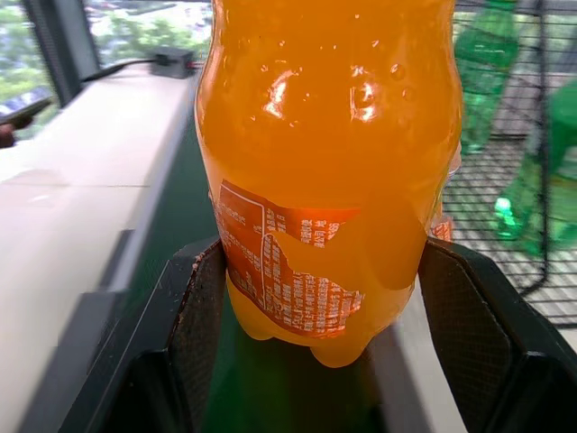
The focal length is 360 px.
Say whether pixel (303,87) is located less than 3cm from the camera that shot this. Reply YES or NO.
NO
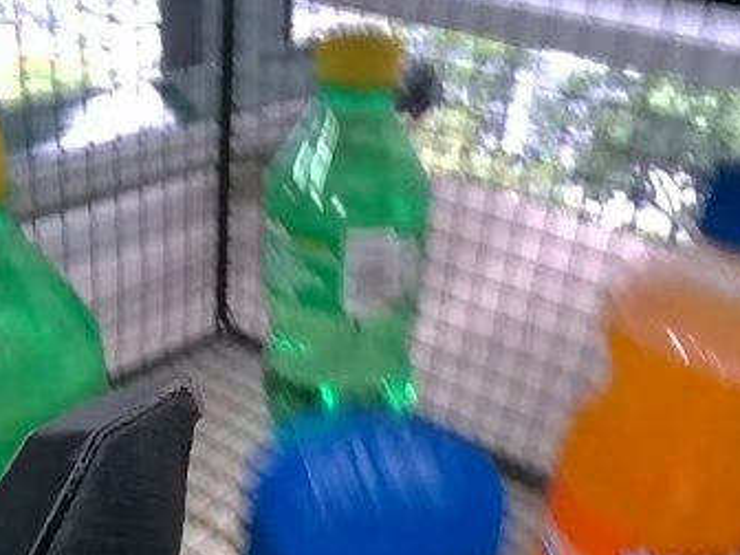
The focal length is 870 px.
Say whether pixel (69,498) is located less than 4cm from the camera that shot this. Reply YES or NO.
NO
